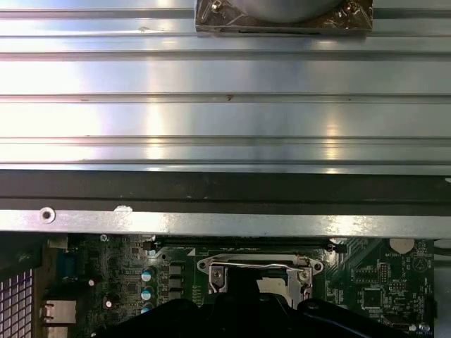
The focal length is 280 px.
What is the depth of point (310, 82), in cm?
26.2
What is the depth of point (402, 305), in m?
0.23
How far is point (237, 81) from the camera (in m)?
0.26
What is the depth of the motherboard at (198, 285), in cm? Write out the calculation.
Actual size: about 31.0 cm
Edge pixels: (52, 286), (433, 285)
Size in the image = sqrt((433 - 52)^2 + (286 - 285)^2) = 381 px
Distance from the camera = focal length * actual size / size in the image = 280 * 31.0 / 381 = 22.8 cm
